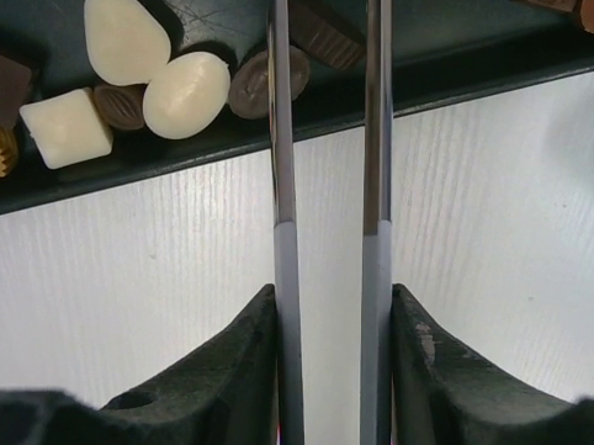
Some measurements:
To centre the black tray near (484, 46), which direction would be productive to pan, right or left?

Right

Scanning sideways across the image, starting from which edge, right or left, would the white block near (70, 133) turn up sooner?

Left

